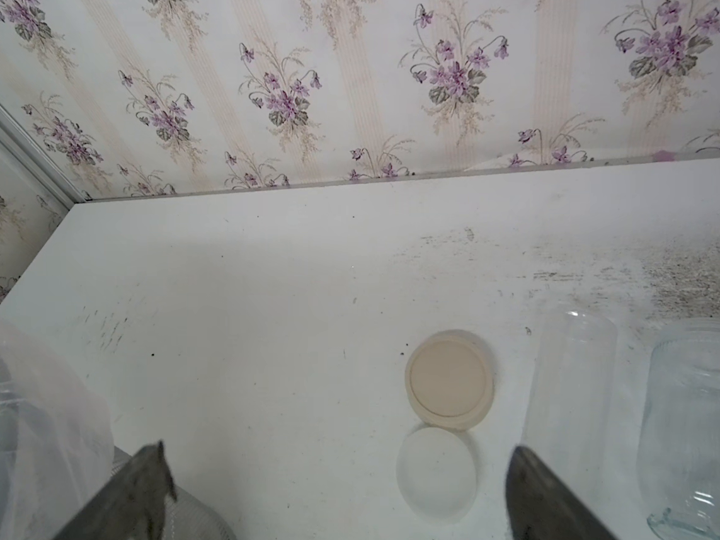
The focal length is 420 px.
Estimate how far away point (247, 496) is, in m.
0.397
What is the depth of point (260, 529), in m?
0.378
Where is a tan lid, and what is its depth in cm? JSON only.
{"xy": [450, 379], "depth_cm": 40.3}
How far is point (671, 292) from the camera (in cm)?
40.0
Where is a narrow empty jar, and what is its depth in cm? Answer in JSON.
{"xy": [568, 396], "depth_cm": 37.0}
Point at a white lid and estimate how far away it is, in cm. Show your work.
Location: (437, 475)
Opposite edges: (396, 464), (477, 484)
Apparent size = sqrt((477 - 396)**2 + (484 - 464)**2) = 83 px
Physical size ~ 6.8 cm
Depth = focal length * physical size / apparent size = 420 * 6.8 / 83 = 34.4 cm
